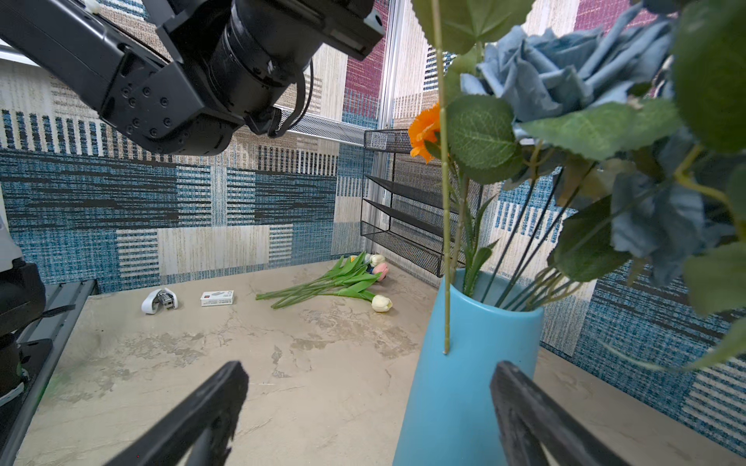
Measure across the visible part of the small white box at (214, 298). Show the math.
Real size ~ 5.9 cm
Edge pixels: (201, 299), (232, 297)
Size in the image = sqrt((232 - 201)**2 + (299 - 297)**2) = 31 px
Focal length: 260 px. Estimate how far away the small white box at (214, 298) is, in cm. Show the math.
Depth = focal length * real size / size in the image = 260 * 5.9 / 31 = 49.5 cm
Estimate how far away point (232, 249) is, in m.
0.718
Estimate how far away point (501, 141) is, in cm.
14.7
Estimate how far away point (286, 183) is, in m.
0.765
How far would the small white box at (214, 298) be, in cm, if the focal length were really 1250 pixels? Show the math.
Depth = focal length * real size / size in the image = 1250 * 5.9 / 31 = 237.9 cm
